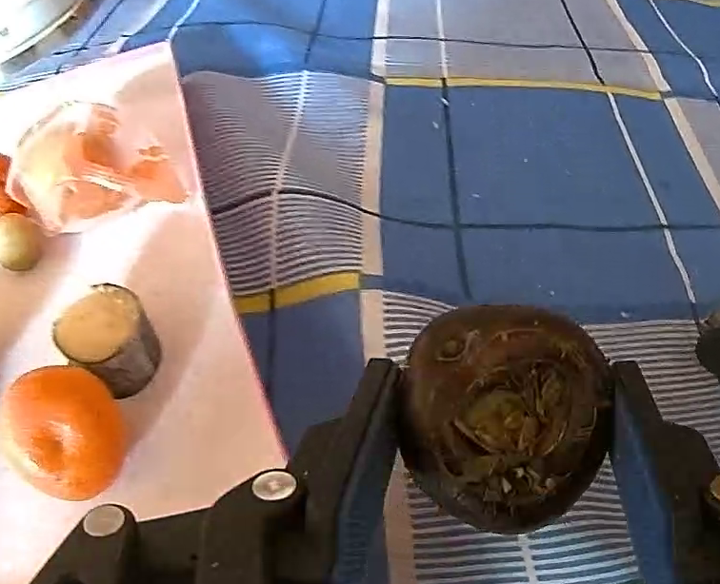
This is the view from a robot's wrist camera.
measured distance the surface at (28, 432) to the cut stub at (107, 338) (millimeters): 43
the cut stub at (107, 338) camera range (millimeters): 181
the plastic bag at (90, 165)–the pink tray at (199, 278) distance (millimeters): 63
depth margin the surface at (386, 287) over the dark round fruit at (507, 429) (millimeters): 103
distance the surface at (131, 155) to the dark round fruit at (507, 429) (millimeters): 194
